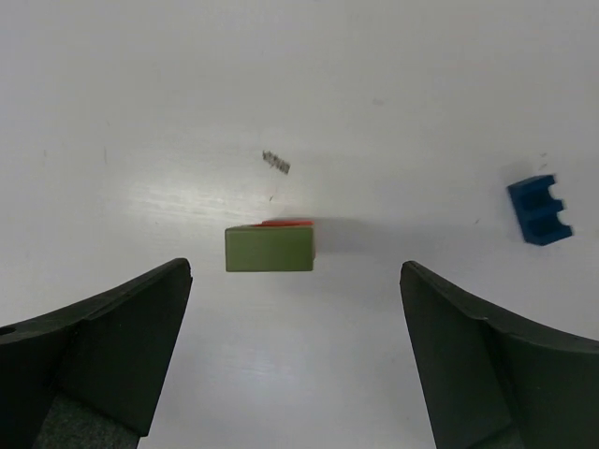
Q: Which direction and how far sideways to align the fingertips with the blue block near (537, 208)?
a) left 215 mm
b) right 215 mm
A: b)
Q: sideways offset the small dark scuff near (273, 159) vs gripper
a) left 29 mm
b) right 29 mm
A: a)
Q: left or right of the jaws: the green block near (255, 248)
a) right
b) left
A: b)
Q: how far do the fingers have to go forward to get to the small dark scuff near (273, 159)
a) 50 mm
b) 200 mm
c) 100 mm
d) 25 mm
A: b)
